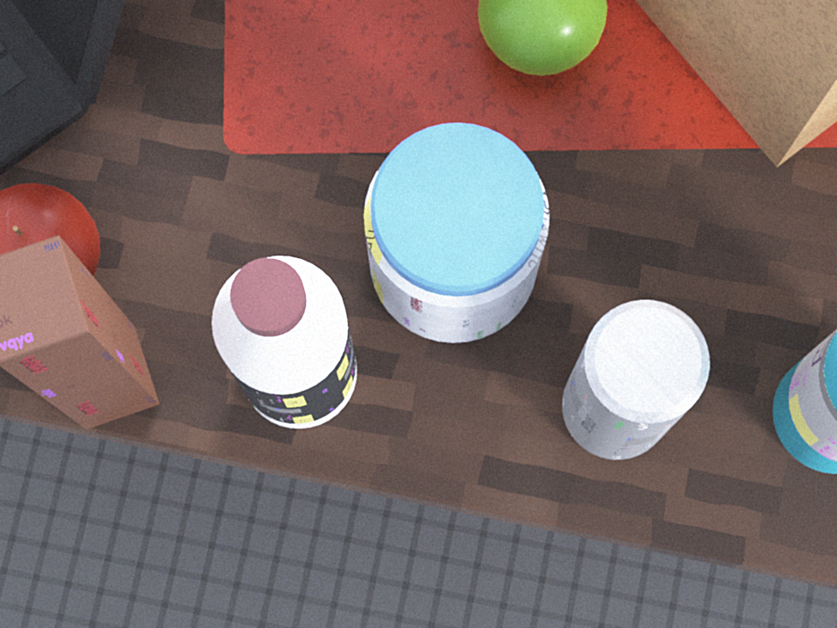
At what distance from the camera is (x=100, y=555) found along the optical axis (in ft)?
4.821

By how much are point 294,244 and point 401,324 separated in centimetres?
6.9

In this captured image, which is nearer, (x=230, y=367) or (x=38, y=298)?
(x=38, y=298)

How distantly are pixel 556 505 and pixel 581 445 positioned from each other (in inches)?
1.25

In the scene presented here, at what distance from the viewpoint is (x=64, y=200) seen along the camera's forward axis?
0.849 meters

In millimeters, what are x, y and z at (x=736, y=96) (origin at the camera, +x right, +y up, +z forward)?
(159, 109, 884)

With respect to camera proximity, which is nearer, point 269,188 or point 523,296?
point 523,296

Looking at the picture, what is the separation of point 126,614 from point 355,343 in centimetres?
65.7

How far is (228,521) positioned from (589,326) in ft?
2.168

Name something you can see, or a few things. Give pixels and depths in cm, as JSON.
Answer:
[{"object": "bottle", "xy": [286, 340], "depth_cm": 72.5}, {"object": "box", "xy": [69, 337], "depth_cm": 69.3}]

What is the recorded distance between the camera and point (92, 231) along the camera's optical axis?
85.6cm

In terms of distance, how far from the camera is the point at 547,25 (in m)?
0.857

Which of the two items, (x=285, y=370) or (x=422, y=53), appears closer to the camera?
(x=285, y=370)

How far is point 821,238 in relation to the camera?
0.892 m

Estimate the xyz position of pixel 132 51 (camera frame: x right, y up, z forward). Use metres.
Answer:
(-0.148, 0.136, 0.914)

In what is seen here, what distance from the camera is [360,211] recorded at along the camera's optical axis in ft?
2.940

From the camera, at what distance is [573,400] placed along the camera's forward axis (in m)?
0.813

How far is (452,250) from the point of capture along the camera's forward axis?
0.778 metres
